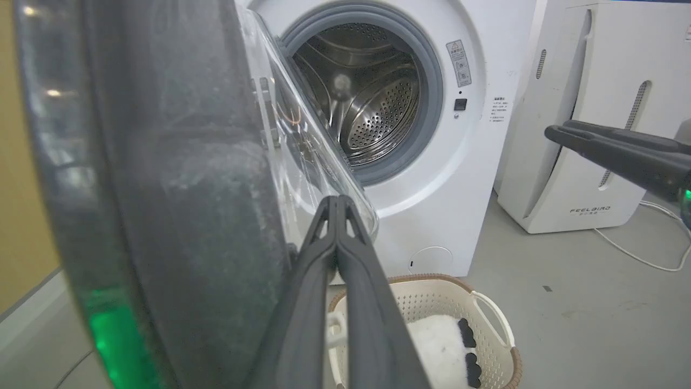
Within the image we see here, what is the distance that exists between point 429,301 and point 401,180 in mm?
268

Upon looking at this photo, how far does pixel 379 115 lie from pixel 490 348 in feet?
2.226

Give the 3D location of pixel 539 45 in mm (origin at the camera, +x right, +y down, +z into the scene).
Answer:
(574, -416, 736)

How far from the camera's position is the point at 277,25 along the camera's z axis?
428mm

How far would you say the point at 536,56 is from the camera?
29.76 inches

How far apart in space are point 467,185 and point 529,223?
477 millimetres

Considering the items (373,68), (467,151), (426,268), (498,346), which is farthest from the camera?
(373,68)

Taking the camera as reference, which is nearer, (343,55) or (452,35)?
(452,35)

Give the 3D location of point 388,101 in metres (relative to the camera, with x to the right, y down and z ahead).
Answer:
(0.148, -0.280, 0.847)

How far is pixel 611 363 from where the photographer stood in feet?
1.654

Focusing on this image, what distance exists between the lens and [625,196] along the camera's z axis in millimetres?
795

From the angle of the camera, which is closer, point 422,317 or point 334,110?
point 422,317

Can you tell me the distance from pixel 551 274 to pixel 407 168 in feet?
1.865

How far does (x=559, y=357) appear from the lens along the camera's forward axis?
1.730 feet

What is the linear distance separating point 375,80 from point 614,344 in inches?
35.10

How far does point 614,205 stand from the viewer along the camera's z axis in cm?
81.3

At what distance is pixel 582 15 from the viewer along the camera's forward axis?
0.585m

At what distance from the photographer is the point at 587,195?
0.784 meters

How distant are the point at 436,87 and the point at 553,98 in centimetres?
48.1

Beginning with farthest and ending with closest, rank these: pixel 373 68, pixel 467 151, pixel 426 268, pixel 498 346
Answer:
pixel 373 68, pixel 426 268, pixel 467 151, pixel 498 346

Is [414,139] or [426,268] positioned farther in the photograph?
[426,268]

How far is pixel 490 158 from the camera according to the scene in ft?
1.752

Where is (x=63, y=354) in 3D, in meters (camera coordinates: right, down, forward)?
(-0.647, 0.388, 0.568)
